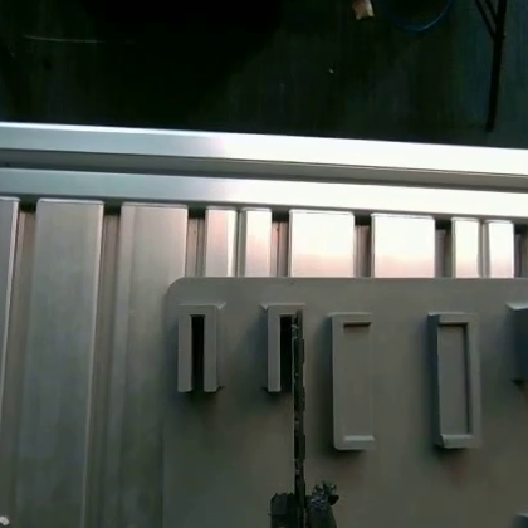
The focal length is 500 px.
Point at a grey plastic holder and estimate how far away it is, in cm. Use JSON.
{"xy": [455, 353], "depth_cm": 21.9}
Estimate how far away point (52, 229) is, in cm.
22.9
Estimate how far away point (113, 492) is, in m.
0.220
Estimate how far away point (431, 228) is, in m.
0.240
